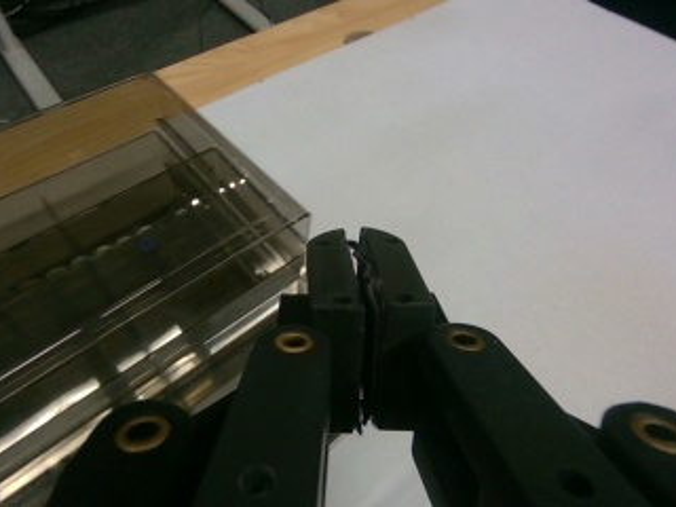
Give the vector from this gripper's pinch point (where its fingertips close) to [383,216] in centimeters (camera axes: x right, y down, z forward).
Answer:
(3.0, -3.4, 21.8)

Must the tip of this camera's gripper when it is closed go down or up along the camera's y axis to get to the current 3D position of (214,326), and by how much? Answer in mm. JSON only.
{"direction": "down", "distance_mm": 22}

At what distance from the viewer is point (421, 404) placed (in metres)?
0.080

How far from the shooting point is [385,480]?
0.229m

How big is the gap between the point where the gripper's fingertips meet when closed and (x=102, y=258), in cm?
21.3

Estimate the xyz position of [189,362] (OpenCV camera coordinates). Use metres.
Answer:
(-0.066, 0.048, 0.198)

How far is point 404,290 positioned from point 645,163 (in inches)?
15.61

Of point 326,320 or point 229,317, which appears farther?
point 229,317

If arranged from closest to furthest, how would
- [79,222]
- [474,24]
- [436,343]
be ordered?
[436,343], [79,222], [474,24]

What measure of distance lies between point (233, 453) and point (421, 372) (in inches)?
1.47

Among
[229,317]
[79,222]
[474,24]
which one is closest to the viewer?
[229,317]

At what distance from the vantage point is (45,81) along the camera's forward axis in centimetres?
130.5

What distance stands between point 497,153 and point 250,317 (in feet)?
0.892

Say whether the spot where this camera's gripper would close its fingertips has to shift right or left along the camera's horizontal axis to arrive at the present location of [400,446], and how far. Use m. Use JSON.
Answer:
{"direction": "right", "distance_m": 0.030}

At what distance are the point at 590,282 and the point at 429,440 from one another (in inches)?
11.21

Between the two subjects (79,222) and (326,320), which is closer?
(326,320)

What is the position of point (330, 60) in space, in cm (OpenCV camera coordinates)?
(-0.8, -18.5, 43.9)

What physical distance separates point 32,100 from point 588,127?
1.440 meters

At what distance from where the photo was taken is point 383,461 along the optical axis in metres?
0.234

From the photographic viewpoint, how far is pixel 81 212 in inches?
10.32

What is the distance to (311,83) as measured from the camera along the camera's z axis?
41.6 cm

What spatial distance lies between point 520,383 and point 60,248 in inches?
10.79

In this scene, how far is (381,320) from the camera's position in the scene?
0.083 metres

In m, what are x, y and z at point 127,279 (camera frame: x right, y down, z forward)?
(-0.125, 0.016, 0.264)

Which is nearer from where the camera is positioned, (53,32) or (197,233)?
(197,233)

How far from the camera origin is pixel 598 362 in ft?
0.924

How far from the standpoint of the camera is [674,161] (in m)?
0.396
